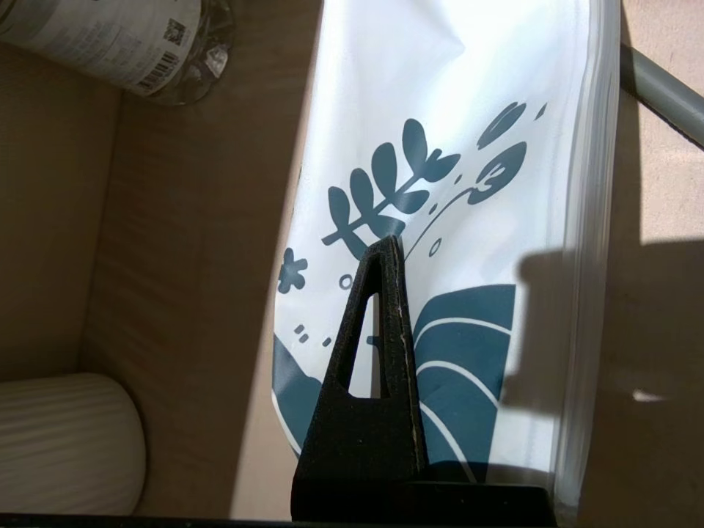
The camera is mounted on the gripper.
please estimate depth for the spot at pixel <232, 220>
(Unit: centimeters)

23.8

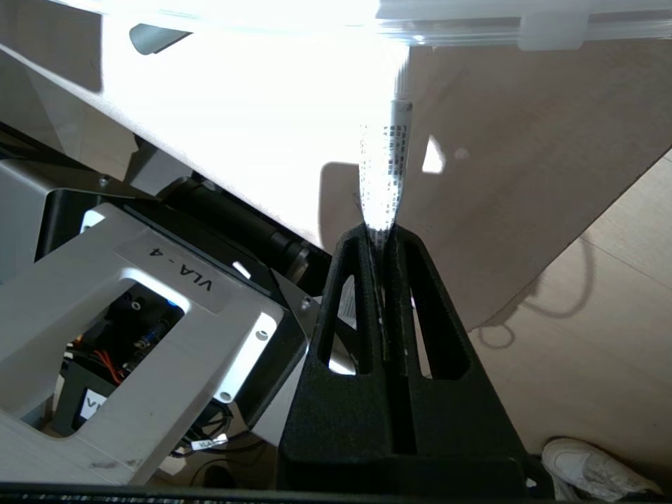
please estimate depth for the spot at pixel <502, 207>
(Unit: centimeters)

15.5

